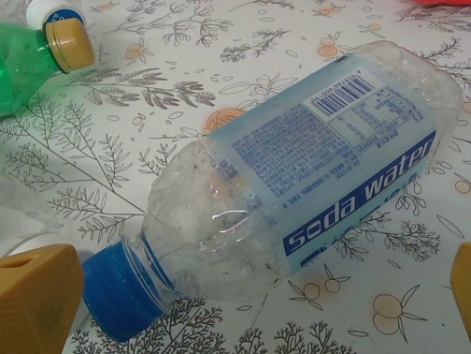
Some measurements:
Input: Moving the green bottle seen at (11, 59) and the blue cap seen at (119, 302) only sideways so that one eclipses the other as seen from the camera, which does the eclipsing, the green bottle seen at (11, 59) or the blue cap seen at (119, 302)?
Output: the blue cap
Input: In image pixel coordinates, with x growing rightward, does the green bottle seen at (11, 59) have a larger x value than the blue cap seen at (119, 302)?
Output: no
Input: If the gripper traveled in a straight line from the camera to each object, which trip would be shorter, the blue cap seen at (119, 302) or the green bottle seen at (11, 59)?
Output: the blue cap
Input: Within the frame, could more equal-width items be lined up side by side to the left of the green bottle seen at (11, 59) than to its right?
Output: no
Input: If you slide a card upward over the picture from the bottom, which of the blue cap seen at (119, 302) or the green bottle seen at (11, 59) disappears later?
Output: the green bottle
